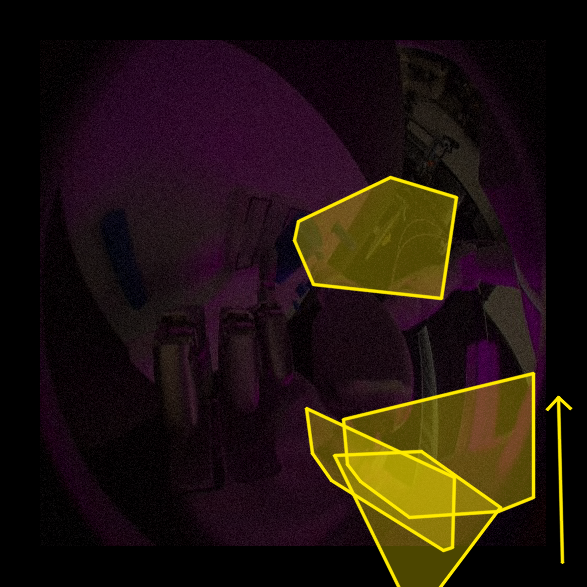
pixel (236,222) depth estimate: 10.0 centimetres
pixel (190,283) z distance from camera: 10.4 centimetres
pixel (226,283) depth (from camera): 13.9 centimetres
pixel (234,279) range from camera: 14.6 centimetres
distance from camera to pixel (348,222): 26.7 centimetres
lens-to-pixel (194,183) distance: 6.1 centimetres
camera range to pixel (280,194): 11.4 centimetres
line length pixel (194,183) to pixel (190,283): 6.8 centimetres
